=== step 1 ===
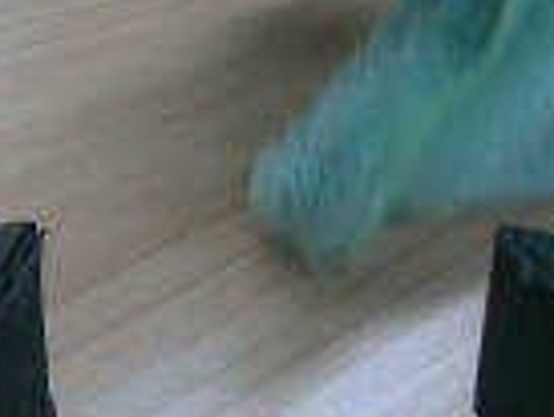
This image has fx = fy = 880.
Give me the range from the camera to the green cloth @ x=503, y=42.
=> Approximately 18.0 centimetres
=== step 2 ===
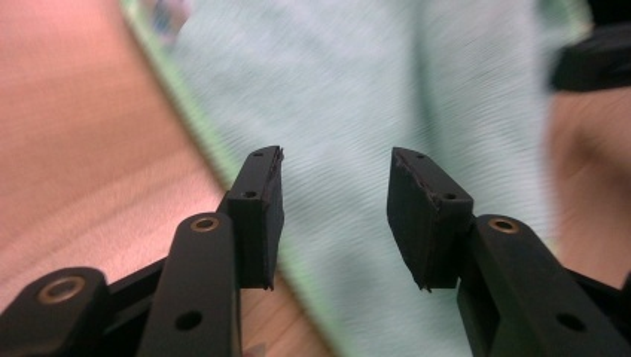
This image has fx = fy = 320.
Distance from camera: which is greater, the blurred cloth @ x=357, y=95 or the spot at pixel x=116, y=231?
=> The blurred cloth @ x=357, y=95
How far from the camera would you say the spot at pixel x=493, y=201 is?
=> Approximately 13.0 centimetres
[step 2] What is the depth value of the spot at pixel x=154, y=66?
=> Approximately 14.1 centimetres
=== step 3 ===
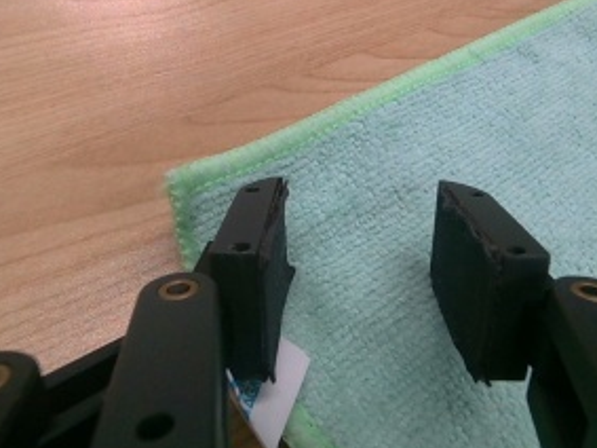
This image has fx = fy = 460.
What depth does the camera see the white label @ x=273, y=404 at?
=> Approximately 8.4 centimetres
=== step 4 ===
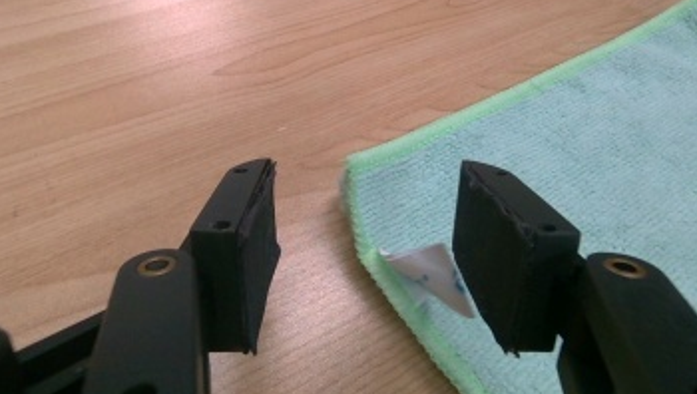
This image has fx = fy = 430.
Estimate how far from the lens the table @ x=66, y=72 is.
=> Approximately 16.4 centimetres
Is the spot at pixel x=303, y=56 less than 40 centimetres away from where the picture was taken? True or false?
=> True
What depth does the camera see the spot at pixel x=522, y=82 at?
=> Approximately 20.2 centimetres
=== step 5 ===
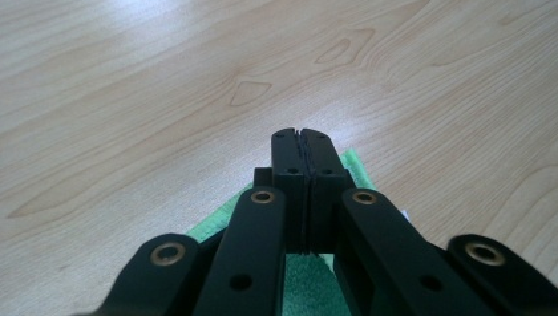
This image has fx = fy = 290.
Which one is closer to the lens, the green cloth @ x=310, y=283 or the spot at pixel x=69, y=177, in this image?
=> The green cloth @ x=310, y=283
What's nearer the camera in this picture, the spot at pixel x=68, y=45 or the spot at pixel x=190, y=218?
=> The spot at pixel x=190, y=218
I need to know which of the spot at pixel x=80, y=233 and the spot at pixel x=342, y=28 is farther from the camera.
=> The spot at pixel x=342, y=28
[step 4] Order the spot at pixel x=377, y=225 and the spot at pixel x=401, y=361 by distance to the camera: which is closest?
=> The spot at pixel x=401, y=361
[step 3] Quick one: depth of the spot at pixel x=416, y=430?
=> Approximately 8.7 centimetres
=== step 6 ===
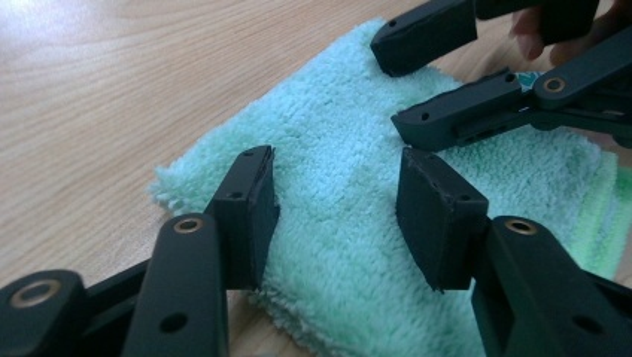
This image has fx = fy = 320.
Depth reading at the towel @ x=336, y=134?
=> Approximately 11.1 centimetres
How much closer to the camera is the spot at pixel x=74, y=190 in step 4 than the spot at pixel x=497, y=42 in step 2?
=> 2.9 centimetres
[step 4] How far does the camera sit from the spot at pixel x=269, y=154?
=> Approximately 16.0 centimetres
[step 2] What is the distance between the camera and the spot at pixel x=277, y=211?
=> Approximately 8.8 centimetres
